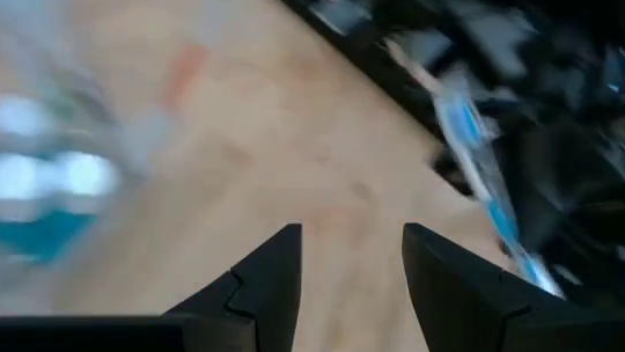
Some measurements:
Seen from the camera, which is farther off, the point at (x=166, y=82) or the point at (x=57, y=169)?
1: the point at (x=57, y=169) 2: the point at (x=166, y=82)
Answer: 2
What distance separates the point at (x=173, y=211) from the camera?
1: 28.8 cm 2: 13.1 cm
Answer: 1
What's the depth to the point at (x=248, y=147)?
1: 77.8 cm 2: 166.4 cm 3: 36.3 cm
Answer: 3
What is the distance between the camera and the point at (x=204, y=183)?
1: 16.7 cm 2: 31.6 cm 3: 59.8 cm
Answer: 2
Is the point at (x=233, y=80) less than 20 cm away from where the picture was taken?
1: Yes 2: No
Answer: 2
